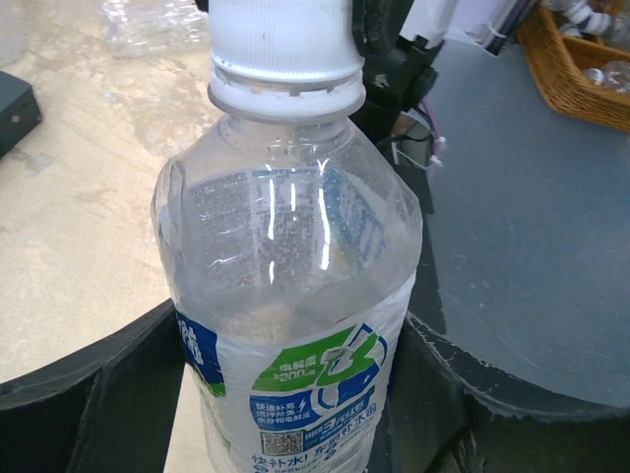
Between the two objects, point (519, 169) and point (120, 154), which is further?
point (519, 169)

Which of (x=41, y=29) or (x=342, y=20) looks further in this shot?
(x=41, y=29)

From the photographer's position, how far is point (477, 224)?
1.649 feet

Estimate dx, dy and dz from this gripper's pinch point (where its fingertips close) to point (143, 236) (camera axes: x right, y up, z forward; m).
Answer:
(-0.147, 0.026, 0.236)

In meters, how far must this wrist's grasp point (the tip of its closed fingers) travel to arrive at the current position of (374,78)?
0.331

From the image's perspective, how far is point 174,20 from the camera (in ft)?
1.666

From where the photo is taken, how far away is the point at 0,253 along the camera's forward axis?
0.341 m

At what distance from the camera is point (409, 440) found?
0.104m

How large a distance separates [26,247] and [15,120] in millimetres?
122

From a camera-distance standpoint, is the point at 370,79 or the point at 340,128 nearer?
the point at 340,128

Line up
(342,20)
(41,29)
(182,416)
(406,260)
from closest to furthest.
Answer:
(342,20)
(406,260)
(182,416)
(41,29)

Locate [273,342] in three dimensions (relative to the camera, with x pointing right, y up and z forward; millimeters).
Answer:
(-9, -22, 88)

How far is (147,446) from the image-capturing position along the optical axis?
0.102 meters

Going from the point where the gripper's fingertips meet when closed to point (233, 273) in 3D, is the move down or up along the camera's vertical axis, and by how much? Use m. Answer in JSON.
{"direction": "up", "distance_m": 0.017}

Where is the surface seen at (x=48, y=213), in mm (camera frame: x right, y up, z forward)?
(-237, 21, 371)

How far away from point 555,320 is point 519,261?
7.3cm

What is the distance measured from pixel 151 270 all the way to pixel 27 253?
3.94 inches

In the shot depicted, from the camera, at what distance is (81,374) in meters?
0.080

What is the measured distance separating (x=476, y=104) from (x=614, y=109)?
226mm

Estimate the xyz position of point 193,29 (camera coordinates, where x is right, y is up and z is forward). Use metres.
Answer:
(-0.151, 0.257, 0.522)

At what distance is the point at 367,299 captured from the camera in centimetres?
9.4

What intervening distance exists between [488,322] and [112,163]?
0.410 metres

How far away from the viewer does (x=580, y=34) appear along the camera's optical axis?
711mm

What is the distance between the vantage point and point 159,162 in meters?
0.431

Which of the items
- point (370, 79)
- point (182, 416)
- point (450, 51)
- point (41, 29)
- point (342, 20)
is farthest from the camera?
point (450, 51)

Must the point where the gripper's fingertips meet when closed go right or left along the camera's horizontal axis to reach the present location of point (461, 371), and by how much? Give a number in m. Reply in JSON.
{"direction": "right", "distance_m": 0.039}

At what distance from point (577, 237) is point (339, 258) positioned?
55.6 cm
